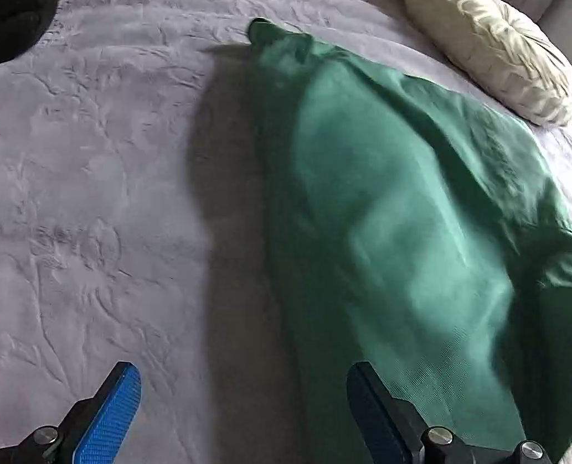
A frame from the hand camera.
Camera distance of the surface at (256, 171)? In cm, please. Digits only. 23.2
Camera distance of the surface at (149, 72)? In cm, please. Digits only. 25.0
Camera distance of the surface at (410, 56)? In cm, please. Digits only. 38.9
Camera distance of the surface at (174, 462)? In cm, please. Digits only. 13.9
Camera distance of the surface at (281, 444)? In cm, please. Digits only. 16.1
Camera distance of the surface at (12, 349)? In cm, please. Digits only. 13.9
